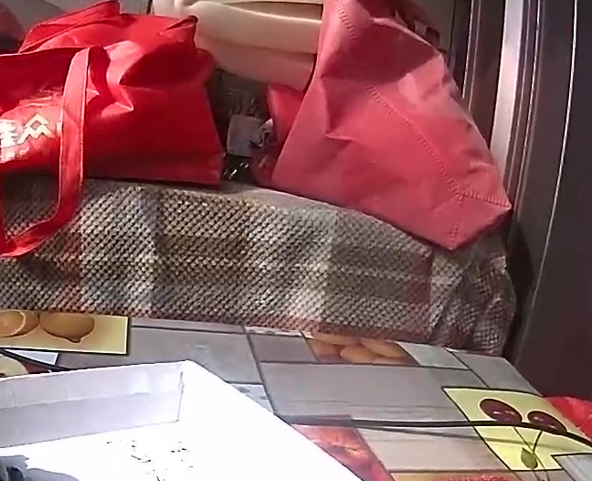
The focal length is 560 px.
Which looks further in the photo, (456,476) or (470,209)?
(470,209)

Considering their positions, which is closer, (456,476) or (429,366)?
(456,476)

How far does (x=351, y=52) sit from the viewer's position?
62.0 centimetres

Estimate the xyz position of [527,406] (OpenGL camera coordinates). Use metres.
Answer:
(0.212, -0.133, -0.461)

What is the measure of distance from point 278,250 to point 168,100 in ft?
0.67

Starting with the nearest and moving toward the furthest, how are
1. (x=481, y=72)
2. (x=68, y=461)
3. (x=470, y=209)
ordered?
(x=68, y=461), (x=470, y=209), (x=481, y=72)

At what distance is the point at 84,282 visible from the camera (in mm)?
595

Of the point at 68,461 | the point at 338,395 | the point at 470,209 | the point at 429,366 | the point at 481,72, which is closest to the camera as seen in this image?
the point at 68,461

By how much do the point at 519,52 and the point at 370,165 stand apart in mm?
344

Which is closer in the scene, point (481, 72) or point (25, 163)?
point (25, 163)

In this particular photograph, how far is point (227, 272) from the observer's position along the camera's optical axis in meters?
0.62

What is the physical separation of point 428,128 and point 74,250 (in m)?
0.42

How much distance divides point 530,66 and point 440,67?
17.6cm

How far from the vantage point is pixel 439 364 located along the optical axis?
515 mm

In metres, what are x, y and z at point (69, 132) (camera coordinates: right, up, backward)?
(-0.219, 0.118, -0.532)

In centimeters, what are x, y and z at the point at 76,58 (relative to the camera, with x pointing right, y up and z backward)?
(-22.2, 20.7, -55.9)

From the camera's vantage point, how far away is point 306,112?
642mm

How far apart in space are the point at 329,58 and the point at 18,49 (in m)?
0.41

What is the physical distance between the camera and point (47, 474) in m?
0.24

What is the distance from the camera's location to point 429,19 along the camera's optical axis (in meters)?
0.90

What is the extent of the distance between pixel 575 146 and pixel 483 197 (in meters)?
0.18

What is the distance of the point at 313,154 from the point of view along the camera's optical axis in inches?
25.46

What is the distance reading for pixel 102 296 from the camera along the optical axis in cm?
60.1
